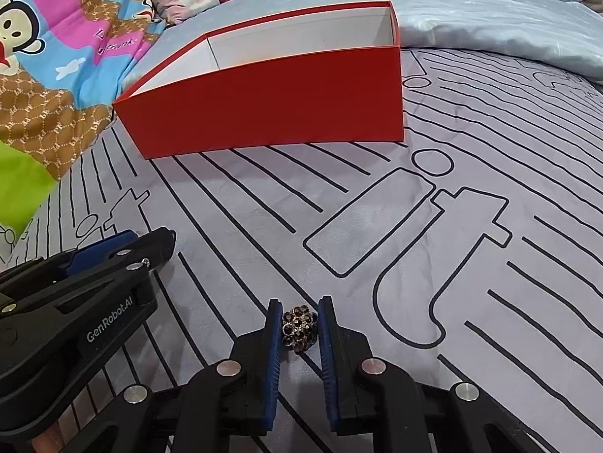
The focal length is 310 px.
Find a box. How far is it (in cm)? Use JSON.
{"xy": [280, 105], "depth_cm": 18.3}
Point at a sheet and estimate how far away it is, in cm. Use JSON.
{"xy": [496, 248], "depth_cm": 12.4}
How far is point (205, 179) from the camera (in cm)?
20.5
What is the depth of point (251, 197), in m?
0.18
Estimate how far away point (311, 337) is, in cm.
11.9
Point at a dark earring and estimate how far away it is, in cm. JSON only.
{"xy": [300, 328], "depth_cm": 11.7}
